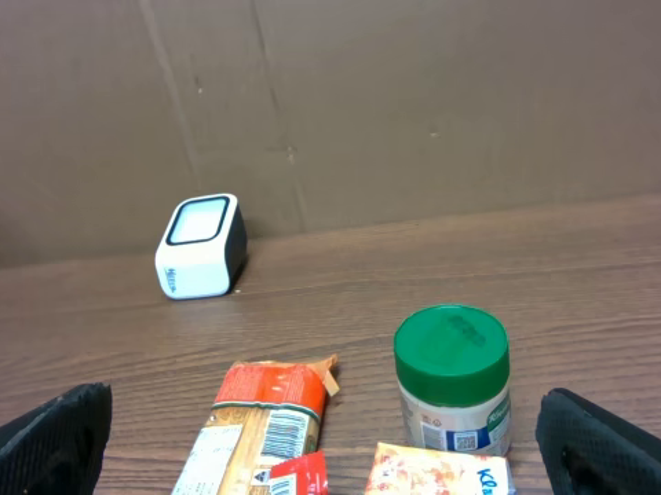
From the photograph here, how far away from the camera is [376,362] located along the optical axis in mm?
379

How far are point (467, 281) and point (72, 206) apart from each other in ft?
2.03

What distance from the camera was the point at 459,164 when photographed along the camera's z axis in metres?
0.58

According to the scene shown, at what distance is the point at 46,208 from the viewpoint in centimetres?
72.2

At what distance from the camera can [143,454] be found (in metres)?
0.34

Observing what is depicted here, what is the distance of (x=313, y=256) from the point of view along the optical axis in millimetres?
585

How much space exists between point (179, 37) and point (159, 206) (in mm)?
248

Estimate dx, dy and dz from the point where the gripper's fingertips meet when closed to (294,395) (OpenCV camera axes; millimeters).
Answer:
(-25, 72, 227)

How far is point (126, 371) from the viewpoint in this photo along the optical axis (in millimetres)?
433

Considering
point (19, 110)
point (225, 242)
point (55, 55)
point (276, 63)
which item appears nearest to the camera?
point (225, 242)

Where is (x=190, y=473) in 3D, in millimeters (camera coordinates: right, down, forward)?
(-86, 140, 275)

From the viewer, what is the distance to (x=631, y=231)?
0.49 m

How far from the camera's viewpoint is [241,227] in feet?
1.95

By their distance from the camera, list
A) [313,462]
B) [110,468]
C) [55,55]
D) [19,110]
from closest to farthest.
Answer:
[313,462], [110,468], [55,55], [19,110]

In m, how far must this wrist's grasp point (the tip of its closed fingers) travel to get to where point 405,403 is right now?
0.19

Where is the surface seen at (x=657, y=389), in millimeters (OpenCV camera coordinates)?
(222, 97, 302)

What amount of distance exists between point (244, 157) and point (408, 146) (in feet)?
0.74

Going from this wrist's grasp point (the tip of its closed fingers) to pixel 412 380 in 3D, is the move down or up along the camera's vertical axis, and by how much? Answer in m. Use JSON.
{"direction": "down", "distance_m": 0.041}

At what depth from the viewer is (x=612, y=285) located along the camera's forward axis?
1.357 feet

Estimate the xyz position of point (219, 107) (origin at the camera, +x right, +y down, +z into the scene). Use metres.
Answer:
(-0.149, -0.188, 0.598)

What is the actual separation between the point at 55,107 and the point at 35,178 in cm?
13.2

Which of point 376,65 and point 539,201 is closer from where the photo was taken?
point 376,65

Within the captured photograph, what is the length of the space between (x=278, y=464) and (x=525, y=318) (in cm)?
24.8

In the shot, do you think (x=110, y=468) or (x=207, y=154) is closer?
(x=110, y=468)

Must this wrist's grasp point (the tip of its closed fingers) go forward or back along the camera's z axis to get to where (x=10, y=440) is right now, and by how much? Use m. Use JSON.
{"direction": "back", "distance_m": 0.028}

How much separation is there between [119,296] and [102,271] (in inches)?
4.32

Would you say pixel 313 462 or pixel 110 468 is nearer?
pixel 313 462
